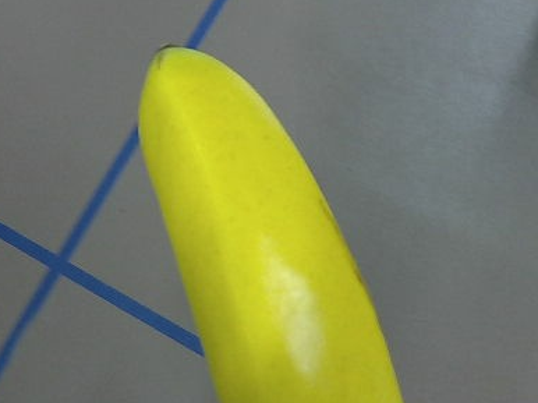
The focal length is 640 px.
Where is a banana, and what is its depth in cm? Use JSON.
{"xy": [294, 346], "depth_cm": 13.8}
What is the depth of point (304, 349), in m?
0.138
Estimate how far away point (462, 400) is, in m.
0.432
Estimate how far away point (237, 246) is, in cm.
15.0
